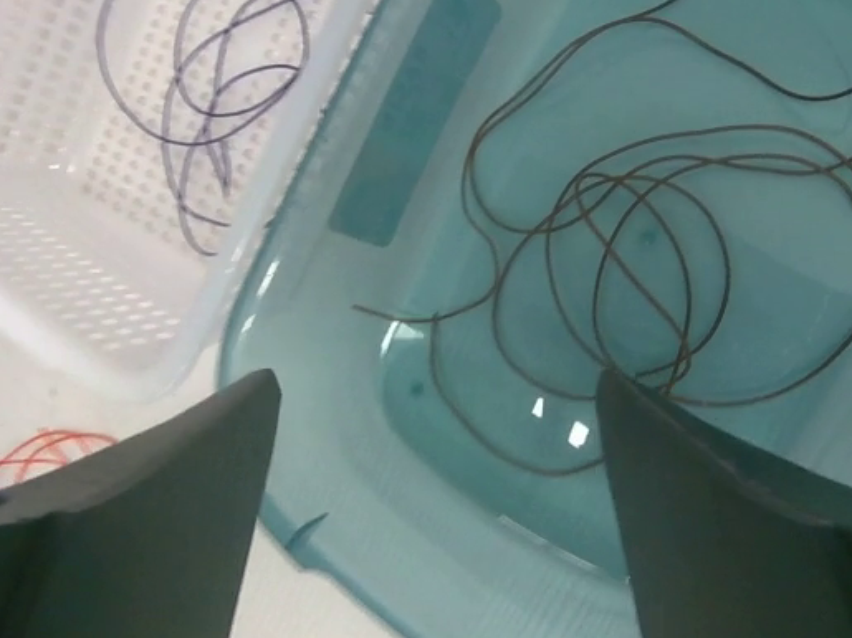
From the jaws, how far left or right is the white basket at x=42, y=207? I need it in mm. Just about 242 millimetres left.
The white basket — how far ahead of the fingertips along the approach axis? I need it in mm. About 222 millimetres, forward only.
